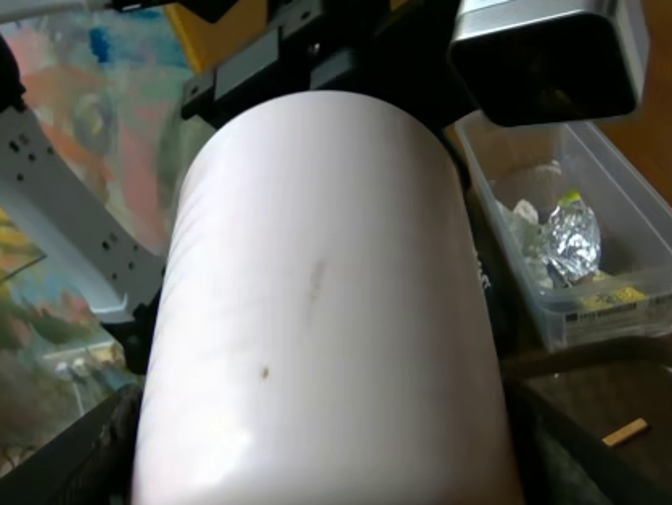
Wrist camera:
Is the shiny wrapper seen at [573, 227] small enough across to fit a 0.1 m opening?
yes
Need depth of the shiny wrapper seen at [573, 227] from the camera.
20.7 in
